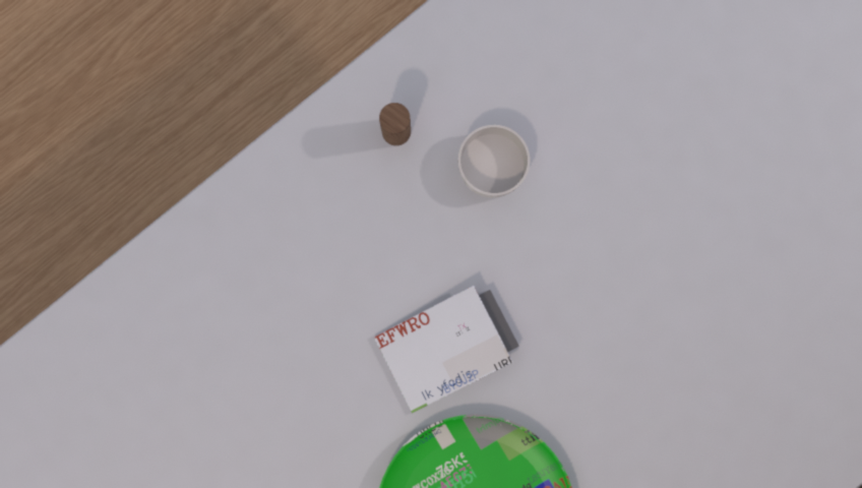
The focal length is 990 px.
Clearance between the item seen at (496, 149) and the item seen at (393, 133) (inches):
2
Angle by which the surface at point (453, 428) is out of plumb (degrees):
67
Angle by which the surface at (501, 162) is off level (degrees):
0
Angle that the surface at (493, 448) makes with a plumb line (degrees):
90
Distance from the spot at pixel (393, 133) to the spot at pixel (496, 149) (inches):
4
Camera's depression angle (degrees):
83
